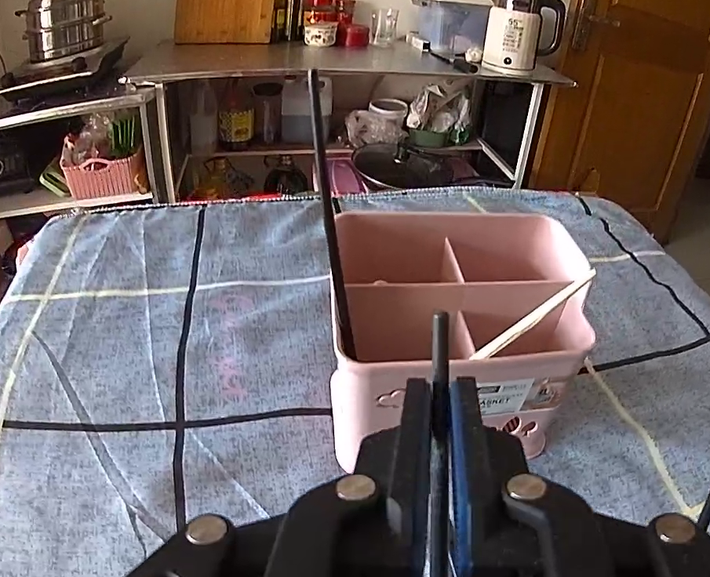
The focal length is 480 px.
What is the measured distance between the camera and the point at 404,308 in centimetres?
26.9

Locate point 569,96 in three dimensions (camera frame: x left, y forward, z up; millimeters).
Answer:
(-645, 1298, 595)

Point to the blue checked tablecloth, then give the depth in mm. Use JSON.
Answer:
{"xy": [131, 341], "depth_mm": 377}

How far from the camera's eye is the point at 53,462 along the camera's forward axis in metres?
0.28

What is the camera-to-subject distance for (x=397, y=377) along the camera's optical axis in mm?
241

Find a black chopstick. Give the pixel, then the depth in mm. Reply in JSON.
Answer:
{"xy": [441, 349], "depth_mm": 130}

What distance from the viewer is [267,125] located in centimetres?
143.9

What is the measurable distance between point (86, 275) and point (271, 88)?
3.627 ft

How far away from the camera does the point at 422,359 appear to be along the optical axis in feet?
0.95

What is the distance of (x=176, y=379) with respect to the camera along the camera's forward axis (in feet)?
1.14

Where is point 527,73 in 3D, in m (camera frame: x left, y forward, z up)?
(-0.443, 1.131, 0.574)

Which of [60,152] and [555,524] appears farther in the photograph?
[60,152]

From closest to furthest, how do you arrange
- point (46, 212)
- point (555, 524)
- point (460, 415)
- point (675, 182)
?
point (555, 524)
point (460, 415)
point (46, 212)
point (675, 182)

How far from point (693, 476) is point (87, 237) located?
62.5 centimetres

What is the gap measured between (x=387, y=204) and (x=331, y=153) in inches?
38.52

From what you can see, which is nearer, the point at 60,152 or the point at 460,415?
the point at 460,415

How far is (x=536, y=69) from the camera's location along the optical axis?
1189 millimetres

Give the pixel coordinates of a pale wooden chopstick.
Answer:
(539, 317)

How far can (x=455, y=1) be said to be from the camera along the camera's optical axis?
1.17m

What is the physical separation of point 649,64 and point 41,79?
1796 millimetres

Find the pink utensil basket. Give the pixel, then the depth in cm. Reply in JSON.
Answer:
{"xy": [366, 388], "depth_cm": 24.6}
